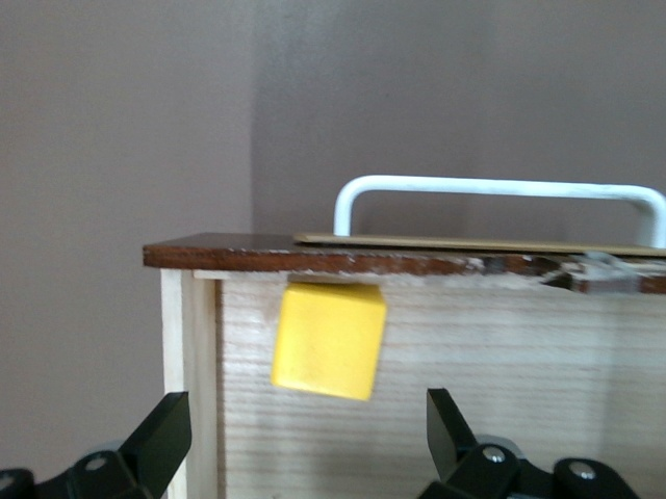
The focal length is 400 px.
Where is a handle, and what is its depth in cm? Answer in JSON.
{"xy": [650, 202], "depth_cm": 18.6}
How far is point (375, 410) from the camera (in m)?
0.238
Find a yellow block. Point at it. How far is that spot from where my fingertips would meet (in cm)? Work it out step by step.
Where the fingertips would meet: pixel (309, 397), depth ≈ 16.4 cm
Yellow block: pixel (331, 322), depth ≈ 17.9 cm
Ahead = object depth − fingertip depth = 17.9 − 16.4 = 1.5 cm
Right of the fingertips ≈ 0.9 cm
Down from the fingertips ≈ -2.8 cm
Straight-line distance = √(ahead² + right² + down²) = √(1.5² + 0.9² + (-2.8)²) = 3.3 cm
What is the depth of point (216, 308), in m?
0.227
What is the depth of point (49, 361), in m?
0.359
